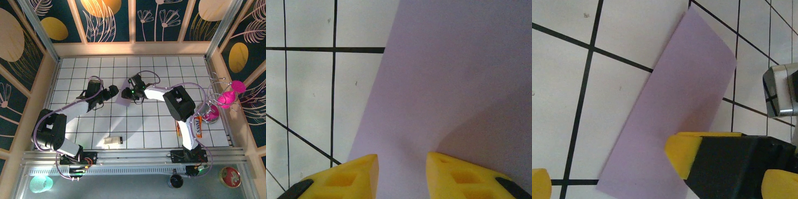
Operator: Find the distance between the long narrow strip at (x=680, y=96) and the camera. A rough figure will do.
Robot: 22 cm
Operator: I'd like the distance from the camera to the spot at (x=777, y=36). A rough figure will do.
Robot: 41 cm
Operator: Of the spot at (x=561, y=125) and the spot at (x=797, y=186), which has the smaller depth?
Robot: the spot at (x=797, y=186)
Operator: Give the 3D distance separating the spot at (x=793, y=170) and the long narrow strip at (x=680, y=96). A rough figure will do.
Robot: 12 cm
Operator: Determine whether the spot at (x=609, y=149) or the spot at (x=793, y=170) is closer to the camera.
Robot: the spot at (x=793, y=170)
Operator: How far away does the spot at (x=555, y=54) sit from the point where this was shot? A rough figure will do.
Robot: 15 cm
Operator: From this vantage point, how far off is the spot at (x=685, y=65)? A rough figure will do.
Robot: 23 cm
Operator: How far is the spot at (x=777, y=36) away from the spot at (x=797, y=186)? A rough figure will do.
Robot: 40 cm
